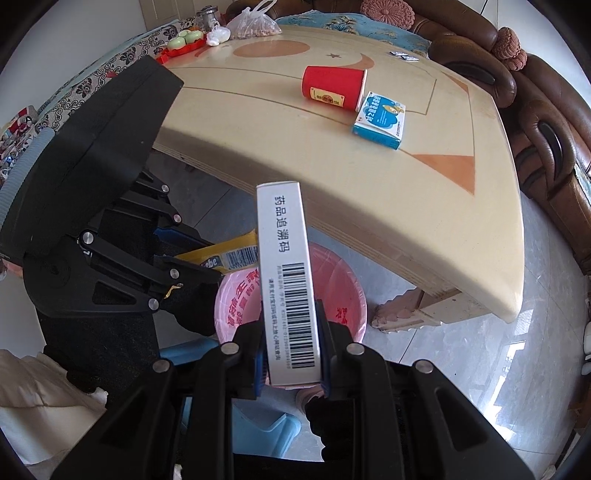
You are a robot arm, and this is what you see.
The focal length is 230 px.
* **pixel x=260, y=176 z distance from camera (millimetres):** 257
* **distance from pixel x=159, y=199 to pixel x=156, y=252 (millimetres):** 90
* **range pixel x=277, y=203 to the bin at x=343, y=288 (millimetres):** 352
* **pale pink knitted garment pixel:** not found
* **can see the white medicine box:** 1
